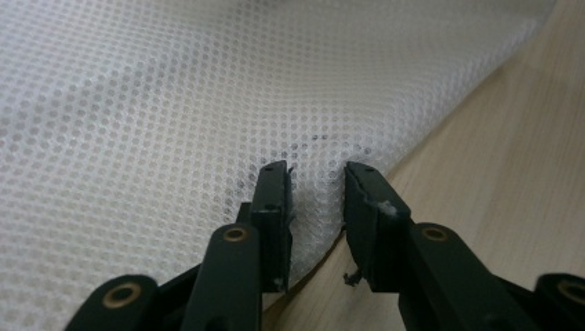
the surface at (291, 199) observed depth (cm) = 10
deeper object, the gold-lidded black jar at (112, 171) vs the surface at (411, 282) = Not in the image.
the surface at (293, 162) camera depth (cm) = 11
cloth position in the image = (173, 104)
